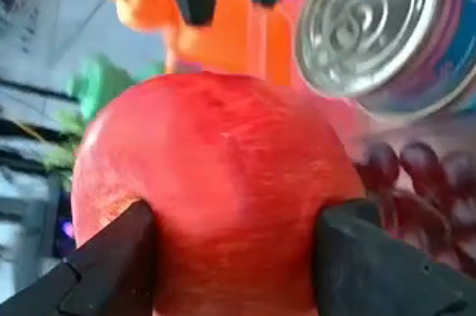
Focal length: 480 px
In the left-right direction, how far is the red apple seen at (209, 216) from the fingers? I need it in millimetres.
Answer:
It's 5 mm to the left.
